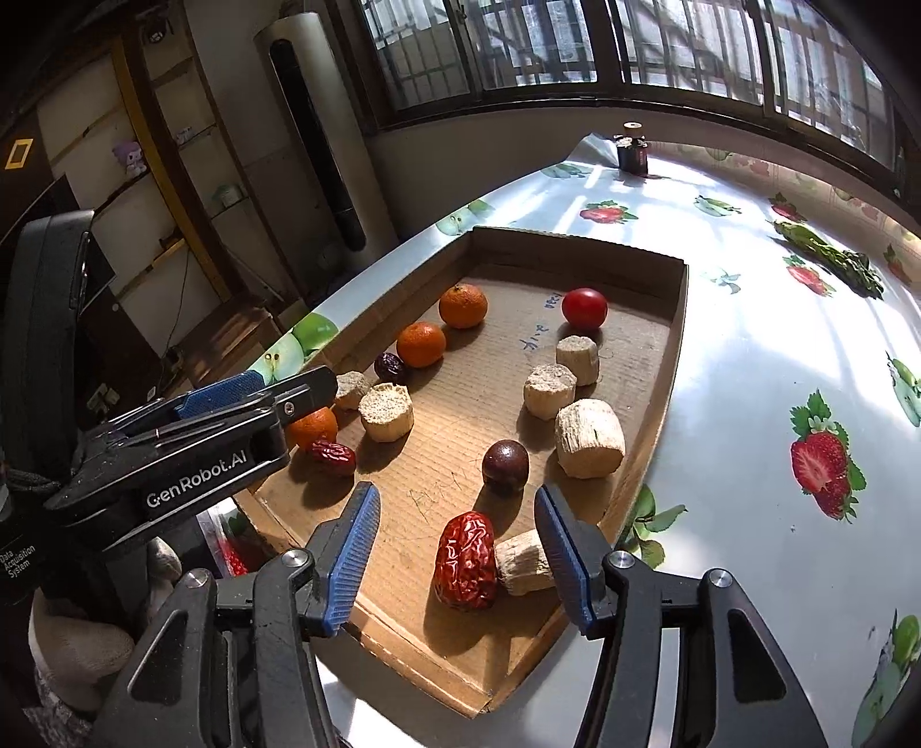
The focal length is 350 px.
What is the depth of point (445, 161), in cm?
144.6
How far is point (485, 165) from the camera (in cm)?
134.6
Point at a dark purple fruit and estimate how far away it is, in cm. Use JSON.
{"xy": [505, 465], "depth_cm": 15.5}
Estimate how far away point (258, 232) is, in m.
1.529
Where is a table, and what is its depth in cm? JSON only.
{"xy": [749, 357], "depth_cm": 18.5}
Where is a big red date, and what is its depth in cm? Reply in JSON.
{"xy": [468, 561], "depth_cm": 12.8}
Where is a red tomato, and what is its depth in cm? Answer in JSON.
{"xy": [585, 308], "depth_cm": 21.8}
